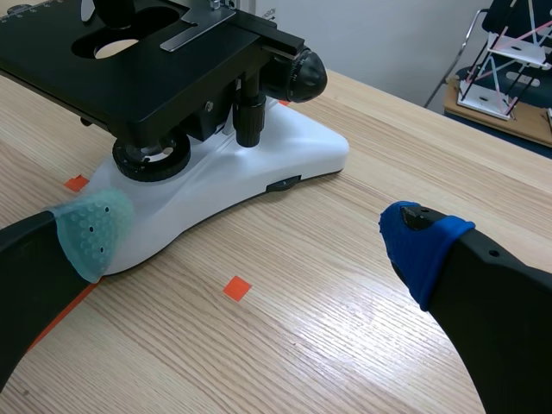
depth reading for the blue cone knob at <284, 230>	no blue cone knob visible
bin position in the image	not in view
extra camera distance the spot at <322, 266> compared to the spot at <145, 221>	59 millimetres
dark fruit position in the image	no dark fruit visible
